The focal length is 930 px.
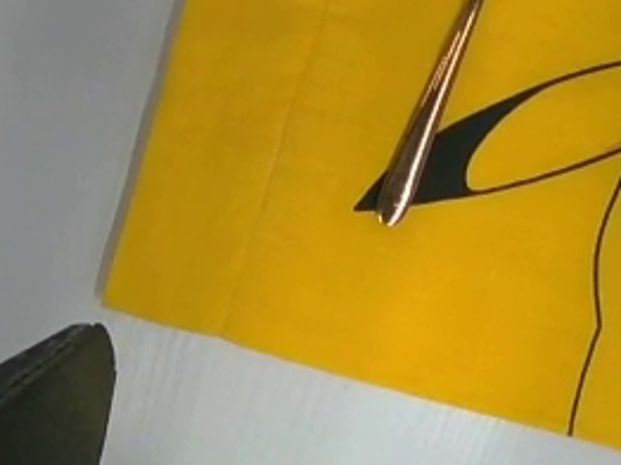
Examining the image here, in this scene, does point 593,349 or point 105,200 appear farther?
point 593,349

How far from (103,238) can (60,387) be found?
0.182m

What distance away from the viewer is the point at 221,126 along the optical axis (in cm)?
29.9

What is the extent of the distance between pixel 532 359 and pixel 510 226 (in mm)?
52

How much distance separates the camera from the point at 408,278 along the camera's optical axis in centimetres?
32.0

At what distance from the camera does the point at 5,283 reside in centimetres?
30.7

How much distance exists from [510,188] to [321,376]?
93 mm

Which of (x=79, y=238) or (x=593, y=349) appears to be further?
(x=593, y=349)

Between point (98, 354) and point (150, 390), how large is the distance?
7.18 inches

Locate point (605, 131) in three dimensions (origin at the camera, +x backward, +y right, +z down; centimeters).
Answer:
(-31.3, 10.2, -3.5)

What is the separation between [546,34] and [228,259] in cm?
12.9

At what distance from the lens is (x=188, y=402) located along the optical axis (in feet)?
1.069

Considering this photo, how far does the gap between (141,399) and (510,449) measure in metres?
0.138

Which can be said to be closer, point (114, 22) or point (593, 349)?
point (114, 22)

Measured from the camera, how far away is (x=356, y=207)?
0.311 m

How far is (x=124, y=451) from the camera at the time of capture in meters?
0.329

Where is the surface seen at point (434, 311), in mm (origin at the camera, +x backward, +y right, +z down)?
(-325, 44, 28)

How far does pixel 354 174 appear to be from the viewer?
30.8 cm

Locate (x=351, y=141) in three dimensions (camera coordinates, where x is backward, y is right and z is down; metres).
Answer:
(-0.305, 0.014, -0.030)

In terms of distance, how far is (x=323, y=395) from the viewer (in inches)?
13.03

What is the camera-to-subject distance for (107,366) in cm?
15.3
